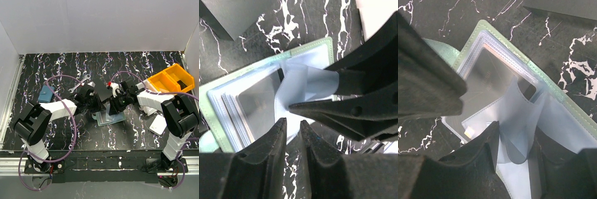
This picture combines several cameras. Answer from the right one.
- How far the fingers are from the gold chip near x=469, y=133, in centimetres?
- Roughly 4.1 centimeters
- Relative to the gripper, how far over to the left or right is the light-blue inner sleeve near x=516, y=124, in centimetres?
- 0.9 centimeters to the right
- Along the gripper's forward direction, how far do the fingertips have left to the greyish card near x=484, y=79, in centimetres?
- Roughly 2.8 centimeters
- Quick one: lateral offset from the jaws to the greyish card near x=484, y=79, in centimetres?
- 1.7 centimeters to the left
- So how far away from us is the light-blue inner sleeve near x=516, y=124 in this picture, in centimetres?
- Roughly 13.2 centimeters
